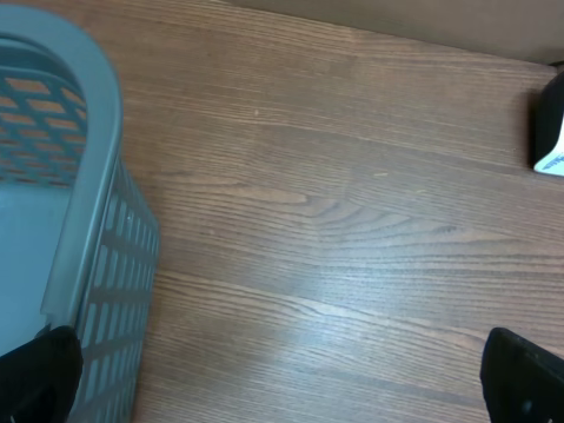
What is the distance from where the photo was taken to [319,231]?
1.529ft

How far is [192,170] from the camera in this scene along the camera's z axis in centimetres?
47.9

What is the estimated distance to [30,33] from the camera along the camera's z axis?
0.20m

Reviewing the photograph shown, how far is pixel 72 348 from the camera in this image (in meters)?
0.09

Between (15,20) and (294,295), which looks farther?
(294,295)

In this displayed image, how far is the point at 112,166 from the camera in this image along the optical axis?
18.1cm

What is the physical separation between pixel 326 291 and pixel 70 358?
1.238 ft

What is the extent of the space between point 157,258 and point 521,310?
0.43m

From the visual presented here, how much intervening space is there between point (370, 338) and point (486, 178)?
253mm

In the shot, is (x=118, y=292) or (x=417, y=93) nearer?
(x=118, y=292)

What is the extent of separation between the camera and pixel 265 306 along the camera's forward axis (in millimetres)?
442

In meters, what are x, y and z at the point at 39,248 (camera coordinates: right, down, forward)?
(-0.282, 0.042, 0.437)

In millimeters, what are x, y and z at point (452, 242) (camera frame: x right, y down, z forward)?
(209, 38, 469)

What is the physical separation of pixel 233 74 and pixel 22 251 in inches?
13.33

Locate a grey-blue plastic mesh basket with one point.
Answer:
[15, 177]

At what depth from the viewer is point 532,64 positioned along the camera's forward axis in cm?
53.4

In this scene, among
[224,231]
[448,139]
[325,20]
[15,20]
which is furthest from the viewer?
[325,20]

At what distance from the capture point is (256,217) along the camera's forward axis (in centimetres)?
46.7
